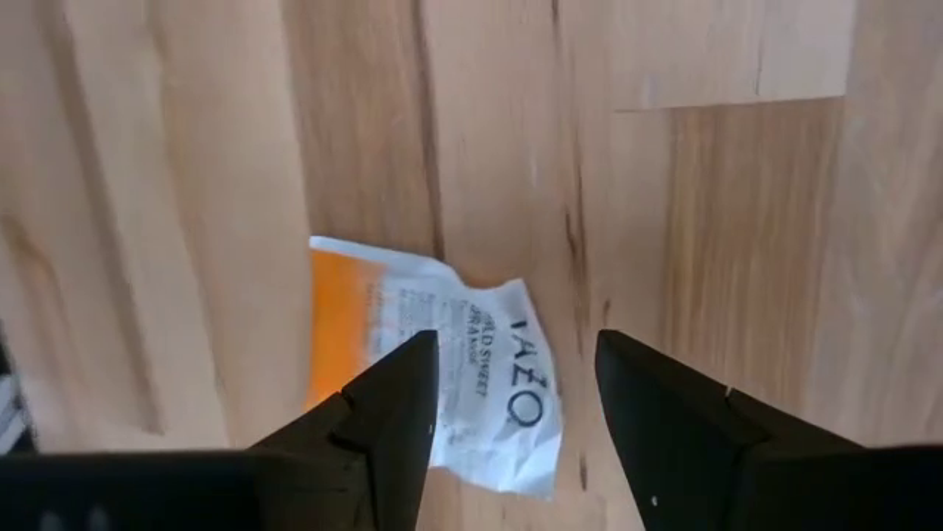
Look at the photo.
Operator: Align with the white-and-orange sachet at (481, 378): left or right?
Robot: Left, no doubt.
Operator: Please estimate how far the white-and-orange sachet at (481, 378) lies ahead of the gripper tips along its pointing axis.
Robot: Close to 3 centimetres.
